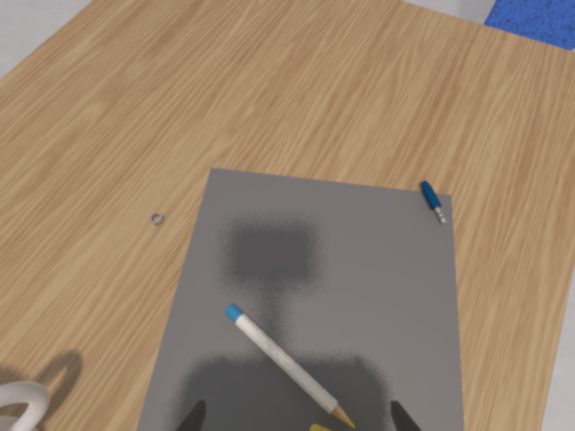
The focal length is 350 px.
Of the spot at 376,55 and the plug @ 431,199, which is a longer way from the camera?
the spot at 376,55
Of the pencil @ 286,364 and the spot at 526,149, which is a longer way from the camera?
the spot at 526,149
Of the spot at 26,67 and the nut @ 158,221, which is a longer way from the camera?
the spot at 26,67
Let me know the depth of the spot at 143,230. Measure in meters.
0.278 m
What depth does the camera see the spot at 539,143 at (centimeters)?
30.4 cm
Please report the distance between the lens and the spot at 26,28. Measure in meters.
1.827 m
